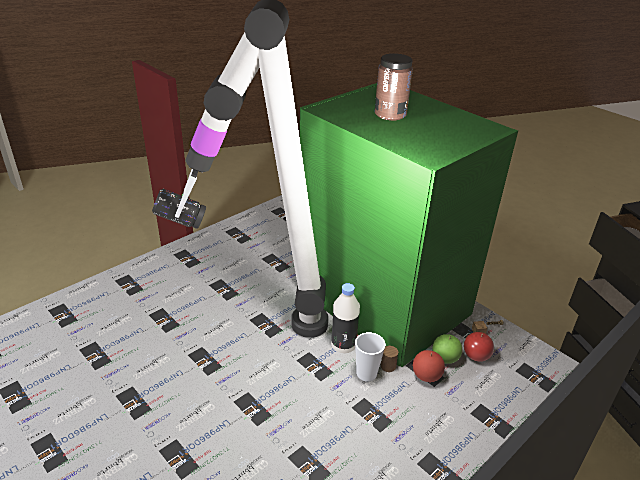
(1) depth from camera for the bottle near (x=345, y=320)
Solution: 1.41 metres or so.
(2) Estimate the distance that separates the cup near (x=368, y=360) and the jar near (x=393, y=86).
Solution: 0.63 metres or so.
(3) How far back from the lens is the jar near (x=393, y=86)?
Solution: 1.26 metres or so.
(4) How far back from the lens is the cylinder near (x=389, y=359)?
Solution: Its depth is about 1.41 metres.
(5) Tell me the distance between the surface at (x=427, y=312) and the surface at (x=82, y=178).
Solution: It's about 3.33 metres.
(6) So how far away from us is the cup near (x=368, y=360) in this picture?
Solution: It's roughly 1.35 metres from the lens.
